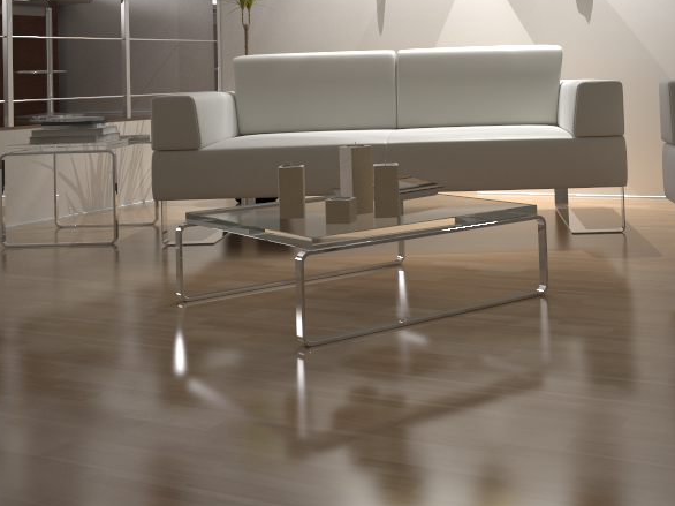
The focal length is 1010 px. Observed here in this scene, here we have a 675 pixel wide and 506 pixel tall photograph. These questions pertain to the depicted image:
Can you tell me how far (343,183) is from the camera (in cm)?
279

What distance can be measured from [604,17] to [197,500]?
3733 millimetres

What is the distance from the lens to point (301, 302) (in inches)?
95.8

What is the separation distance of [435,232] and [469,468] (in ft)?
3.33

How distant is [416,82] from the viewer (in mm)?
4310

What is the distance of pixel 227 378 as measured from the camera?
225cm

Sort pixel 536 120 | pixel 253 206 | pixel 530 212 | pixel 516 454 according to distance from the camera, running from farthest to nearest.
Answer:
pixel 536 120, pixel 253 206, pixel 530 212, pixel 516 454

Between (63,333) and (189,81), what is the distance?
3647 millimetres

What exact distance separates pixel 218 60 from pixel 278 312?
3453mm

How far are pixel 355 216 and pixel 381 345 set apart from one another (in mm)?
376

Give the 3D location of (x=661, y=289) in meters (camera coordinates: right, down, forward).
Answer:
(0.90, 0.11, 2.84)

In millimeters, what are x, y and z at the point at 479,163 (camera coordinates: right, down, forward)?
(520, -321, 3708)

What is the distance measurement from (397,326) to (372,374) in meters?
0.39

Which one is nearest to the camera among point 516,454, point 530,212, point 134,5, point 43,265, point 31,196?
point 516,454

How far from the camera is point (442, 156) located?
12.2ft

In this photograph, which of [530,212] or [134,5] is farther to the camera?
[134,5]

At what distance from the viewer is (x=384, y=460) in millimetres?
1745

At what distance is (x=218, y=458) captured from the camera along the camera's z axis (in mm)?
1807

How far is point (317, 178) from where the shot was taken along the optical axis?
3792 mm

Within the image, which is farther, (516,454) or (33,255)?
(33,255)

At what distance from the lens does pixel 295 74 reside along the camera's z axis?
439 centimetres

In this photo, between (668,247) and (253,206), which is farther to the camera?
(668,247)

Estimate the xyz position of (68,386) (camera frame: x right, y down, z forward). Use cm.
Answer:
(-55, 26, 227)
